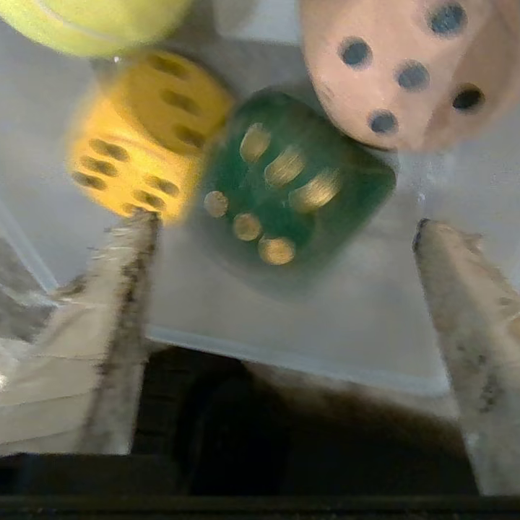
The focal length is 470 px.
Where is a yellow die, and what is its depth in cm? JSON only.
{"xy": [146, 134], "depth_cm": 15.0}
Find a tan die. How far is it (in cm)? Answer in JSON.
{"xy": [409, 69], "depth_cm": 11.3}
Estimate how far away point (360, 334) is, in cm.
21.0
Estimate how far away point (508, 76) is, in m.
0.108
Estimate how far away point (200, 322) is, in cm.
22.2
